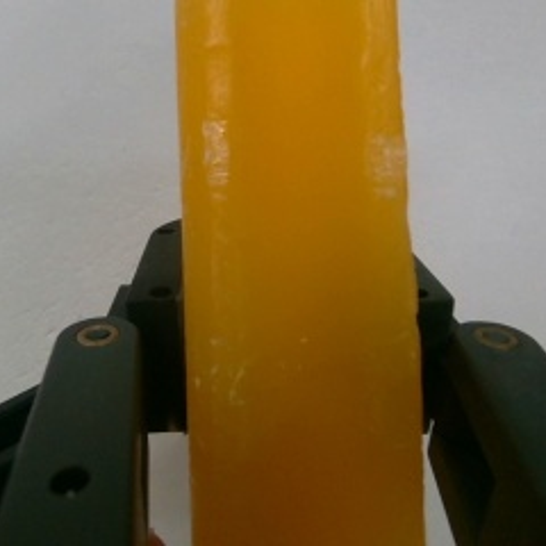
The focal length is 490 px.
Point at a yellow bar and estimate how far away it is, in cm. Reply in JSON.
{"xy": [301, 292], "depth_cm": 7.2}
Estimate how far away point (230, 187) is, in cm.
7.3
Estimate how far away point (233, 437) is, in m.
0.071
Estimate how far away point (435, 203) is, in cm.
15.8
